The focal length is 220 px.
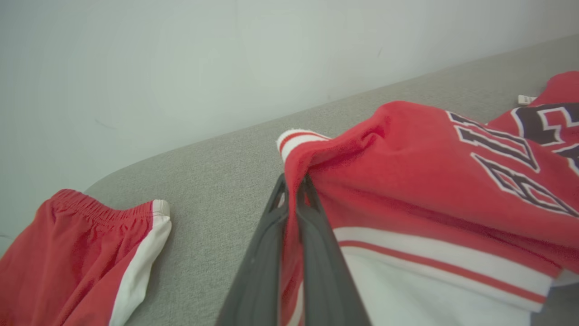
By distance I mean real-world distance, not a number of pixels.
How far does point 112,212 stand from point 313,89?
433 millimetres

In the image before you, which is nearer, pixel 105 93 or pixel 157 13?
pixel 157 13

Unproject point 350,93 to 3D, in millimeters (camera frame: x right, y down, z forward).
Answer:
(147, -190, 517)

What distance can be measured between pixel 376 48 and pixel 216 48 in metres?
0.331

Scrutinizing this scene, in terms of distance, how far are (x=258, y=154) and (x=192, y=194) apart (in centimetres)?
9.2

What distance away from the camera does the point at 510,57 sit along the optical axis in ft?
1.160

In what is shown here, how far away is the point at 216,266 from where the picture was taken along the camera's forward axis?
6.98 inches

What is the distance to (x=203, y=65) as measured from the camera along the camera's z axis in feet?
1.372

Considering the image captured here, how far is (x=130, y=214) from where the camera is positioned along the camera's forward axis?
19.0cm

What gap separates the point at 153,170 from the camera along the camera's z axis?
323mm

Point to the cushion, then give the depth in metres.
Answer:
(217, 181), 0.258 metres

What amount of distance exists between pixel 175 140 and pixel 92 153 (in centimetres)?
18.7

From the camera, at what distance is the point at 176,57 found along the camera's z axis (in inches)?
15.73

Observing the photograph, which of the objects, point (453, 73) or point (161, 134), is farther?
point (161, 134)

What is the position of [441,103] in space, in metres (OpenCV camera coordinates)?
(0.203, -0.094, 0.284)

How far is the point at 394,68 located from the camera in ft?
1.642

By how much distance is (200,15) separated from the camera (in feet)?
1.204

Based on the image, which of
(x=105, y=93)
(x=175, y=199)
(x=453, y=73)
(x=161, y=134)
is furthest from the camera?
(x=161, y=134)
